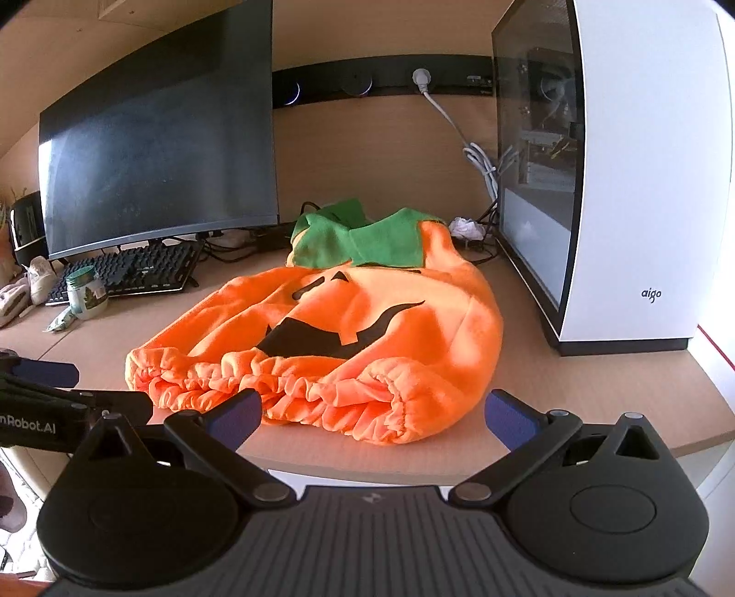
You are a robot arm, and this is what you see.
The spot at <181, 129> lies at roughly 47.4 cm from the camera.
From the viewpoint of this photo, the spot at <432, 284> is 36.2 cm away.
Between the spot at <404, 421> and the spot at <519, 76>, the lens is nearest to the spot at <404, 421>.
